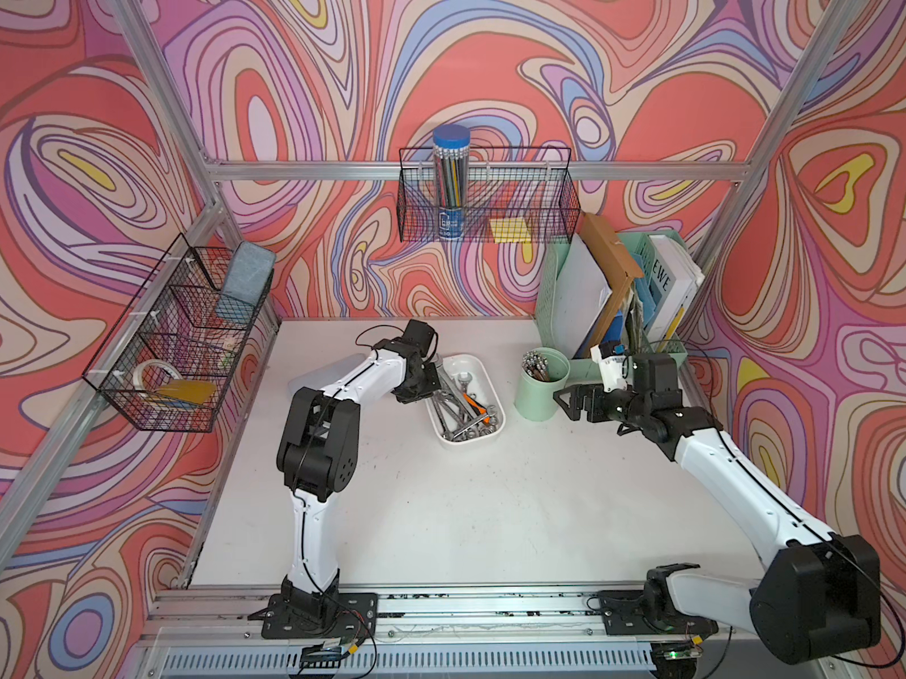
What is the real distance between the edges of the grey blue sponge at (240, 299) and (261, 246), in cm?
11.3
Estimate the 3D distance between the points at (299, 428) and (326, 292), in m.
0.716
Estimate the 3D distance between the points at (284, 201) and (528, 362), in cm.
68.1
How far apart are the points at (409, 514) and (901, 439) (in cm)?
83.3
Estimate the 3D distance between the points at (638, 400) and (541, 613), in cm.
43.1
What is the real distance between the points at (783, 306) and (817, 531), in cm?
56.9
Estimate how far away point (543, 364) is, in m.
0.892
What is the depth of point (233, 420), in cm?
105.6
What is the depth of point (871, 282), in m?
0.656
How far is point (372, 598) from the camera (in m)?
0.768
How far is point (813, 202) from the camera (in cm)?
76.8
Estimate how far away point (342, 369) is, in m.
1.104
